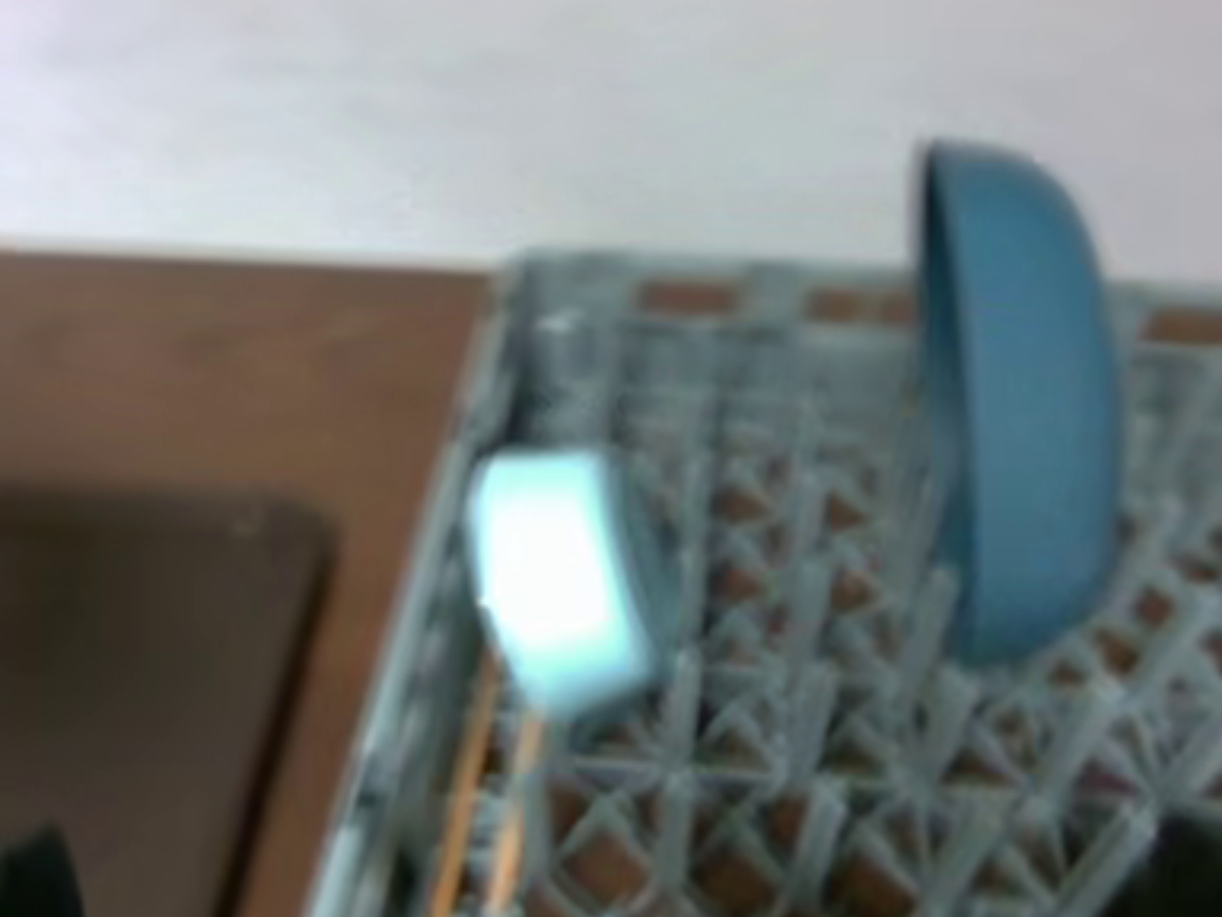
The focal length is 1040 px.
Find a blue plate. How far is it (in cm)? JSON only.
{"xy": [1013, 294], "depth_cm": 30.5}
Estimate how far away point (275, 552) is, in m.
0.546
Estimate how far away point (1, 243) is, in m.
0.754
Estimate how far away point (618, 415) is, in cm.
60.4
